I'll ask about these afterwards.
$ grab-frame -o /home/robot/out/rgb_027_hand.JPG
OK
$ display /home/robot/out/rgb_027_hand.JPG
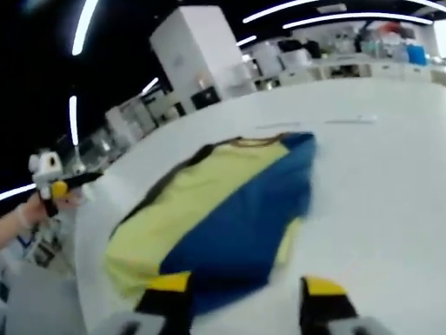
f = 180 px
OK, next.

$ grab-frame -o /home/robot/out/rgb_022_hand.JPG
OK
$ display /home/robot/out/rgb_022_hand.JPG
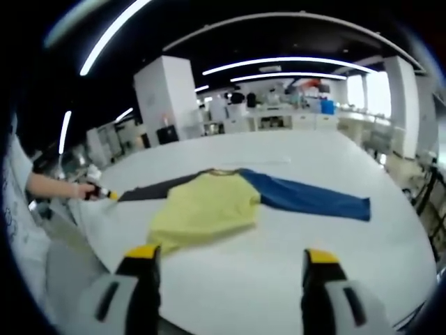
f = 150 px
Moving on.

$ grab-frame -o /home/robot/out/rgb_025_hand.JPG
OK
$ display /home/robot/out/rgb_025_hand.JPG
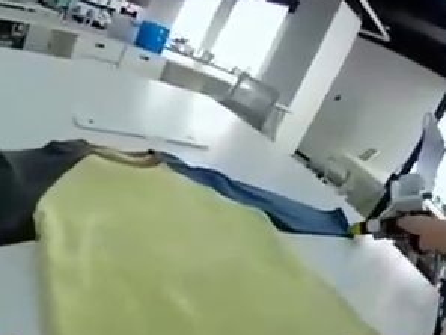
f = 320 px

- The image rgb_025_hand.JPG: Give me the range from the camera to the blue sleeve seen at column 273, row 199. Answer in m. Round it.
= 0.59
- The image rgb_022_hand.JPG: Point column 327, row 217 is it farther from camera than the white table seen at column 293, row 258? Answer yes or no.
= Yes.
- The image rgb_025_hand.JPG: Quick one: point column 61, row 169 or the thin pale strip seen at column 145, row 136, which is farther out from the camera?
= thin pale strip seen at column 145, row 136
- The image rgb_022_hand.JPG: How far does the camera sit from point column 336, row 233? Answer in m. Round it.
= 0.23
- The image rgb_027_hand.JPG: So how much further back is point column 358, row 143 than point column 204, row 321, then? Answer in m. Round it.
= 0.10
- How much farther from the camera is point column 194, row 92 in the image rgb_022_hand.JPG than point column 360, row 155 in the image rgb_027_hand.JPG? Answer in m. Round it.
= 2.80
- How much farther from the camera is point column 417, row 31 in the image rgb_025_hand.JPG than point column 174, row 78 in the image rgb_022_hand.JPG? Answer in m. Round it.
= 1.32
